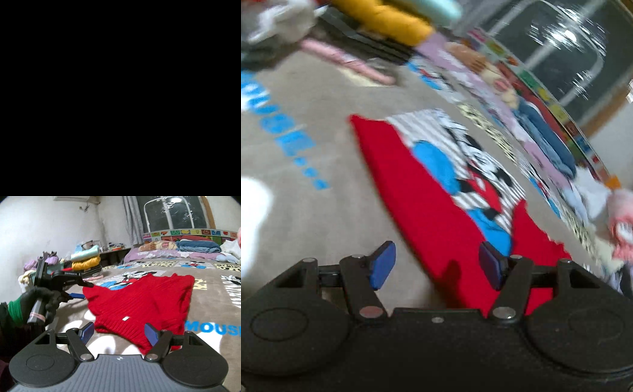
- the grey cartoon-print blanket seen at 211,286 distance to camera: 307 millimeters
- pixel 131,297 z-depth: 305 millimeters
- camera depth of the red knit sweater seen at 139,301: 275 millimeters
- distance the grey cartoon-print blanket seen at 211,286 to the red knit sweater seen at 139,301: 292 millimeters
